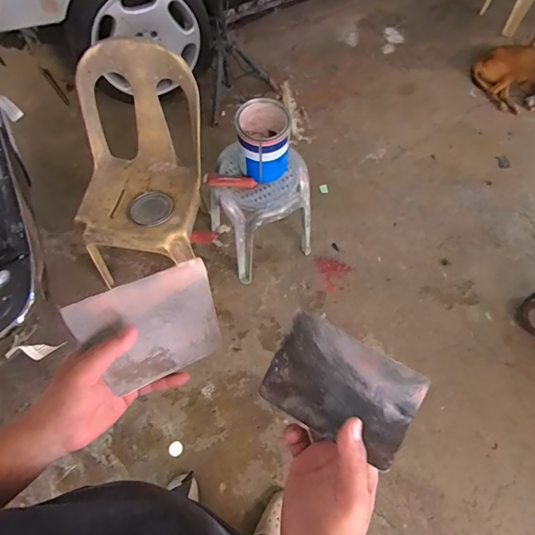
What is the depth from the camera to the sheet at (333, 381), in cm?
37.7
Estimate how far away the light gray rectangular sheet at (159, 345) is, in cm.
40.6
